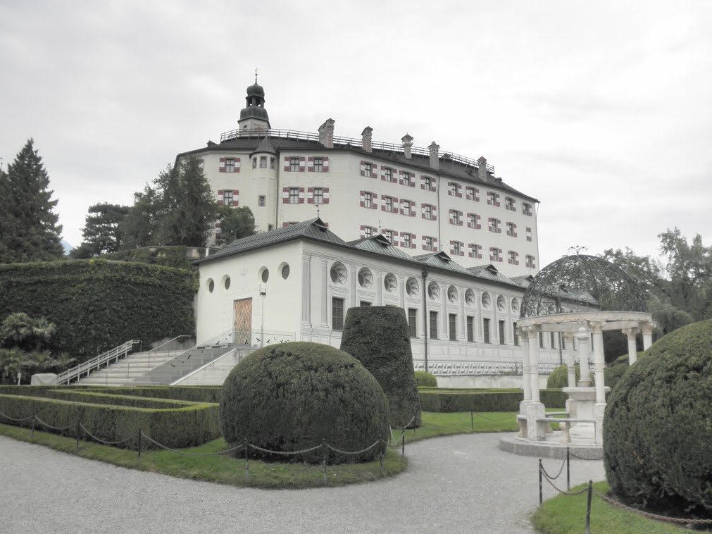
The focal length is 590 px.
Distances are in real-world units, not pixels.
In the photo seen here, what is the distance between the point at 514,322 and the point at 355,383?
113ft

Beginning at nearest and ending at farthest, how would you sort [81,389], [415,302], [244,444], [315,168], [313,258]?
[244,444] → [81,389] → [313,258] → [415,302] → [315,168]

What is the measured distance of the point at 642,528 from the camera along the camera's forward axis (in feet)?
21.2

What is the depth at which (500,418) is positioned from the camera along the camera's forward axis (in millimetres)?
21112

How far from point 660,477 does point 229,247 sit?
3141 cm

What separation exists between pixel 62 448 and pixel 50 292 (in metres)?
21.2

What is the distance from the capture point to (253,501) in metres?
8.80

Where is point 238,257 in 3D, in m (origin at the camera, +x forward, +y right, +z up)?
(34.06, -6.74, 0.55)

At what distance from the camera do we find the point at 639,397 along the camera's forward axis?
7.04 m

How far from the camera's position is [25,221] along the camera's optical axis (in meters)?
39.8

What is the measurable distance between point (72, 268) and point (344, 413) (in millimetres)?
26284

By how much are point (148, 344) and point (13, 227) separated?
43.5 feet

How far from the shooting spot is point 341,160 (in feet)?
164

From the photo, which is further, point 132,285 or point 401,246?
point 401,246

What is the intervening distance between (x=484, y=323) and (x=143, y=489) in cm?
3438

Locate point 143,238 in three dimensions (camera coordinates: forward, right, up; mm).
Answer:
(48303, -17300, 2323)

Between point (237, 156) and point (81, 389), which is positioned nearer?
point (81, 389)

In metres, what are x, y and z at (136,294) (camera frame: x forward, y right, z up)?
(33.18, -12.28, -1.55)

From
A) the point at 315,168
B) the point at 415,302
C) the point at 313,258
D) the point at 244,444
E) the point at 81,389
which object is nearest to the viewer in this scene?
the point at 244,444

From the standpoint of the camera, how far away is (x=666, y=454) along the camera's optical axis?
658cm

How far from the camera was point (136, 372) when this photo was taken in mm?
28073

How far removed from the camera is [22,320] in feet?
97.0

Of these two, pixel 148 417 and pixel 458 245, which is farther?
pixel 458 245
